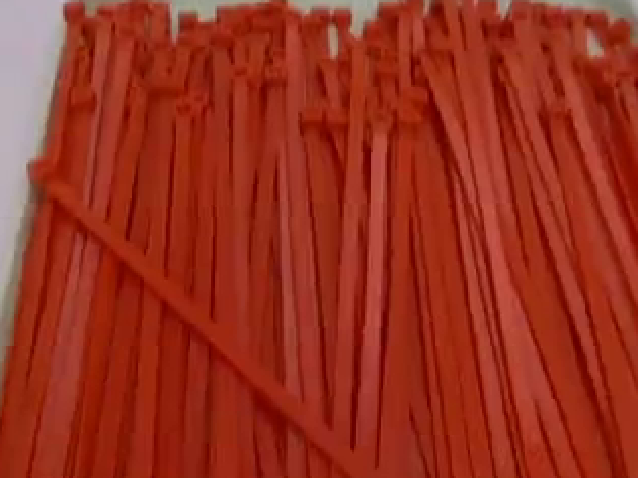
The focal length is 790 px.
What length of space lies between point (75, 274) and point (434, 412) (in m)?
0.121

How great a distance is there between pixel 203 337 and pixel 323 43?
17.2 centimetres

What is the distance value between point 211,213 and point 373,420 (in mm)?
96

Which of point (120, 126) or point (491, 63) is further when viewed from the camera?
point (491, 63)

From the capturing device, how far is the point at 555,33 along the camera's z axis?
37.0 centimetres

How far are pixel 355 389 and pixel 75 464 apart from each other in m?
0.083

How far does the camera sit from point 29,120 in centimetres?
31.3

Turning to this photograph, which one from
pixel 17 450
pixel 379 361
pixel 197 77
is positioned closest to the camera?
pixel 17 450

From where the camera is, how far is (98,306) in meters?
0.243

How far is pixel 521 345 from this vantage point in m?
0.244

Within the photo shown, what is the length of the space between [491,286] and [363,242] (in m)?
0.045

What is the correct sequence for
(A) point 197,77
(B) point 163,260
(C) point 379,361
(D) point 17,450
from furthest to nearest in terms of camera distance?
(A) point 197,77
(B) point 163,260
(C) point 379,361
(D) point 17,450

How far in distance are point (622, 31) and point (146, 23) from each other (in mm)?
217

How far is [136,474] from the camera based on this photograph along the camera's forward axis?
0.206 metres

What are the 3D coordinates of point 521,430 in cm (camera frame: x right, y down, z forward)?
(5.7, 5.4, 22.5)

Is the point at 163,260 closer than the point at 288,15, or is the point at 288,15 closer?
the point at 163,260

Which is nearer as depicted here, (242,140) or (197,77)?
(242,140)

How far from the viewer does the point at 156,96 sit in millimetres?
317

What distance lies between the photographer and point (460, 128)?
316mm

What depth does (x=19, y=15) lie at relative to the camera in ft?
1.225

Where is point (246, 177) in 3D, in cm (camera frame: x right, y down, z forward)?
(-2.7, -2.2, 28.8)

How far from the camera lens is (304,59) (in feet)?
1.139

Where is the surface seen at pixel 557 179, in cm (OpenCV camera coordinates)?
(8.8, -2.2, 30.2)
